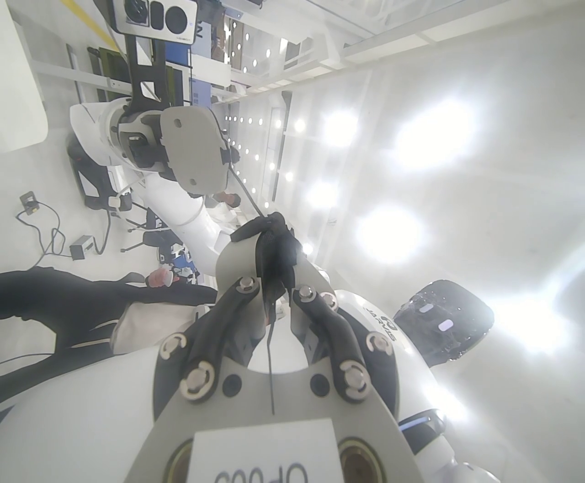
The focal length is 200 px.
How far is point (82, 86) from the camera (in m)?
1.76
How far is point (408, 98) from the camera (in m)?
3.67
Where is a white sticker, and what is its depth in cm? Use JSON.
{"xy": [299, 452], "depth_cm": 5.0}
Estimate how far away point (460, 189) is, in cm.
304.1
